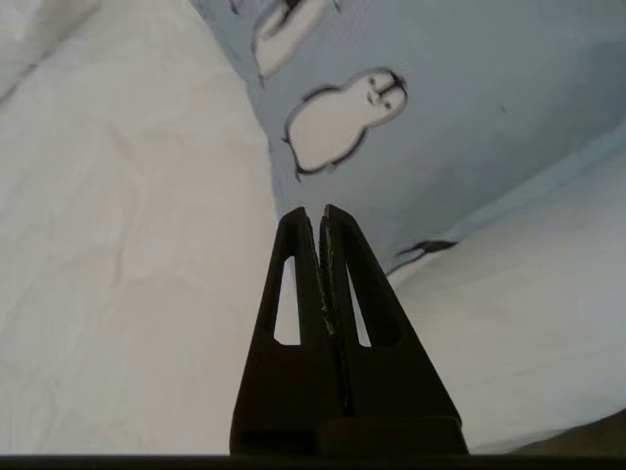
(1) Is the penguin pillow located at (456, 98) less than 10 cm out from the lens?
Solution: No.
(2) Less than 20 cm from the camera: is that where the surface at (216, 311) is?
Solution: No.
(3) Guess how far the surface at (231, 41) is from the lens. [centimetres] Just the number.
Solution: 49.8
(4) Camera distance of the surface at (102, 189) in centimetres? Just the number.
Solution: 65.7
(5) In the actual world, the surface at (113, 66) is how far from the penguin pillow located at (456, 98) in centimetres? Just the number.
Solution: 70.1
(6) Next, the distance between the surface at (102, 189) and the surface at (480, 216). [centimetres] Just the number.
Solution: 57.2
